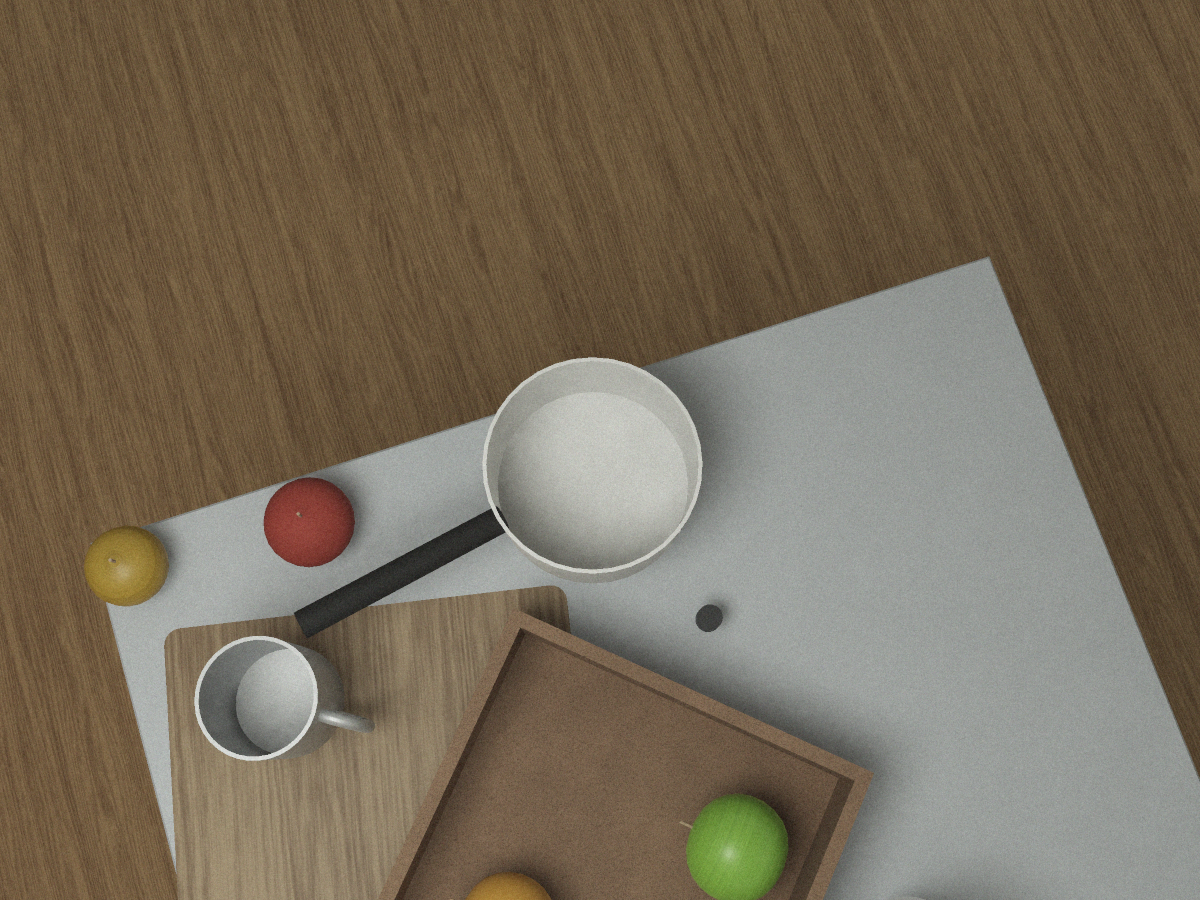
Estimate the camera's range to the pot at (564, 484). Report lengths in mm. 1182
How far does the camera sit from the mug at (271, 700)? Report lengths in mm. 1146
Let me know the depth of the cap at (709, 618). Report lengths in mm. 1141
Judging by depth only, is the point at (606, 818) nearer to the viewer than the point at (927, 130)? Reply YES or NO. YES.
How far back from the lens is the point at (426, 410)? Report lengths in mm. 1985
